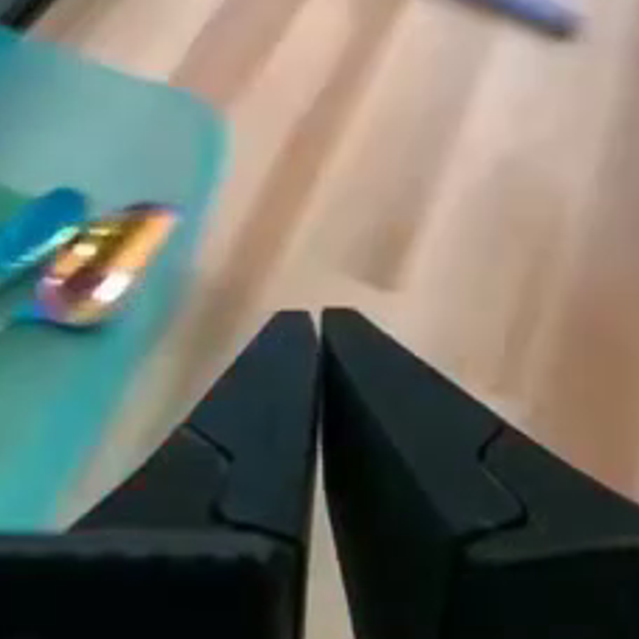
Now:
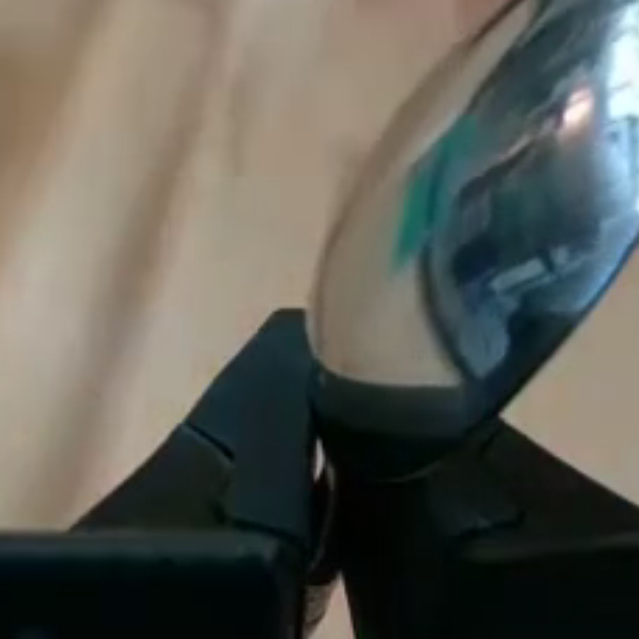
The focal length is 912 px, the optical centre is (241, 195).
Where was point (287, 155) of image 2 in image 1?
out of view
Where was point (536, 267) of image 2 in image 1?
moved
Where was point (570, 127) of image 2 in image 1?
out of view
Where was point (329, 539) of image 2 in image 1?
on the gripper
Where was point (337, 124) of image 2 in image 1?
out of view
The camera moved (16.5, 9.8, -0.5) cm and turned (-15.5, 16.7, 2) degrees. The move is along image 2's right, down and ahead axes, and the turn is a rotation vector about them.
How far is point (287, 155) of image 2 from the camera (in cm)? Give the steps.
Match in image 1: out of view, so can't triangulate
Depth ≈ 33.1 cm
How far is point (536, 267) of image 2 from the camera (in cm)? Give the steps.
Match in image 1: it moved, so can't triangulate
Depth ≈ 6.8 cm
